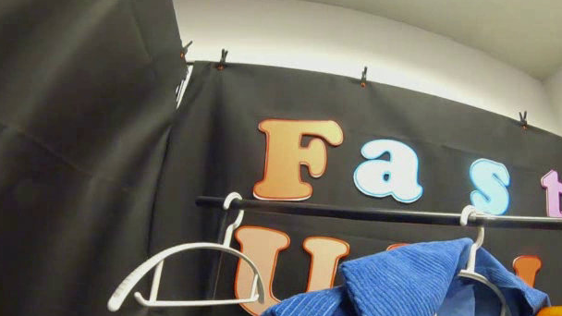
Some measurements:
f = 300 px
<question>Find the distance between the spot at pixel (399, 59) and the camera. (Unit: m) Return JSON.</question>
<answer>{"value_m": 1.431}</answer>
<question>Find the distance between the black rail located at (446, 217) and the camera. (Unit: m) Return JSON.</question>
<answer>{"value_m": 0.314}</answer>
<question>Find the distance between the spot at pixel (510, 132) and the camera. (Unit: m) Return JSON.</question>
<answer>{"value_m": 0.924}</answer>
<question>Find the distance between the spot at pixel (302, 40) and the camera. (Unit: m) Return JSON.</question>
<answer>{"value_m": 1.471}</answer>
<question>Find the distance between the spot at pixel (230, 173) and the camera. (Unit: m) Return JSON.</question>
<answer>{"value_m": 0.939}</answer>
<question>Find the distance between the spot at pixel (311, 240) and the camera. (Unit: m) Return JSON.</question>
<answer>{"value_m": 0.772}</answer>
